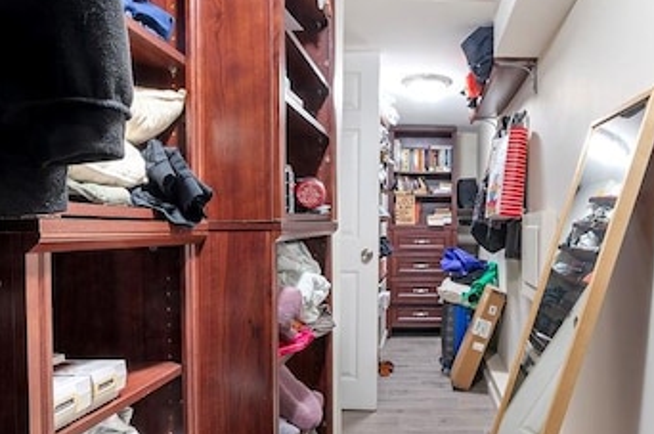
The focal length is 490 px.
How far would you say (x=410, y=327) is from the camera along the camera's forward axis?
16.8 ft

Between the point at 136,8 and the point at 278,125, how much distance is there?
1.14 ft

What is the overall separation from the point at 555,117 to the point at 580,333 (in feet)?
4.69

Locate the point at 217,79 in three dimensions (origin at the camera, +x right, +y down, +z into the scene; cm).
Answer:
(-23, -32, 125)

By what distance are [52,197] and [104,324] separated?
0.68 metres

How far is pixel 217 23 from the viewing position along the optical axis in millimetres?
1249

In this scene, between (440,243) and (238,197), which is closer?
(238,197)

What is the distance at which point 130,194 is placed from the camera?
102 cm

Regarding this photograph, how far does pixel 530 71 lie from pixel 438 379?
230 centimetres

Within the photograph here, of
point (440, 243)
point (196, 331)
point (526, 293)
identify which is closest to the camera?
point (196, 331)

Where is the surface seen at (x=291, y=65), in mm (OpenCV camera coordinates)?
(-98, -541, 1857)

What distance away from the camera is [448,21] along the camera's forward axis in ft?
8.88

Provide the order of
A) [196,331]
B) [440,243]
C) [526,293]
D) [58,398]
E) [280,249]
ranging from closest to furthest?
[58,398] < [196,331] < [280,249] < [526,293] < [440,243]

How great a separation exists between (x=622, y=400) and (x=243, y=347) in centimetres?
109

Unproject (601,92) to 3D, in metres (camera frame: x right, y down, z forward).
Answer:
(0.97, -0.44, 1.55)

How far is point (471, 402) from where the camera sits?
3041 mm

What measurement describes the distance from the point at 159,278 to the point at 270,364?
0.31 metres

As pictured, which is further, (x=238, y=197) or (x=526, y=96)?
(x=526, y=96)

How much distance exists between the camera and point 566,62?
77.7 inches

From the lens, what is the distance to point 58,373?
896 mm

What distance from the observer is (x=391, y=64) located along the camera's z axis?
11.4ft

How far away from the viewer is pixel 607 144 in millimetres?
1338

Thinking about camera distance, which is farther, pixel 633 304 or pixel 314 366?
pixel 314 366
